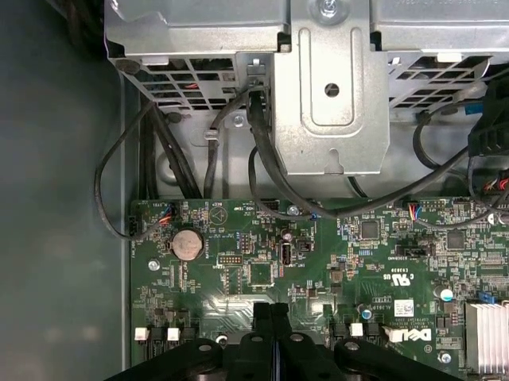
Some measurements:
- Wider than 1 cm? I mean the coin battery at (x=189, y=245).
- Yes
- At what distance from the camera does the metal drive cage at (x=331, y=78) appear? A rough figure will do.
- 13 cm
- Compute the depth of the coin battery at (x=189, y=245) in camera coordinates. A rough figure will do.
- 21 cm
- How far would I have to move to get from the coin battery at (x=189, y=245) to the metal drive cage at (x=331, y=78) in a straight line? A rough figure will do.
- 13 cm
